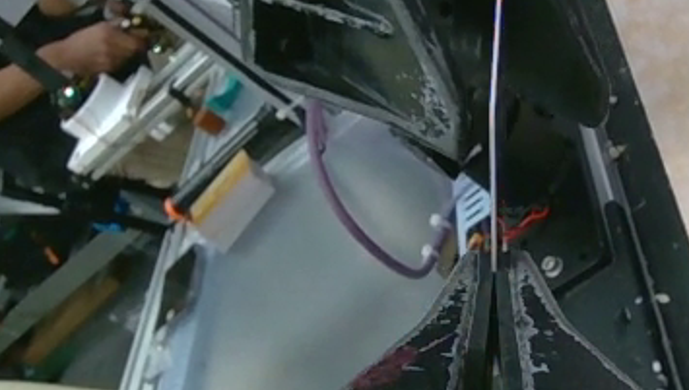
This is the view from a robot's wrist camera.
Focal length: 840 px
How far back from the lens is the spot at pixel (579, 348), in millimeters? About 94 mm.
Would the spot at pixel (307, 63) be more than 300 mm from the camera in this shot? no
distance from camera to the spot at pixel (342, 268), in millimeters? That's 728 mm.
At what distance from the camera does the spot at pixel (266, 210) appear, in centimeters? That's 92.2 cm.
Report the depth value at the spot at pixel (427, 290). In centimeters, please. Somewhere near 61.6 cm.
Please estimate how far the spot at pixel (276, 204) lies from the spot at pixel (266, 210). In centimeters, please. roughly 1.6 cm
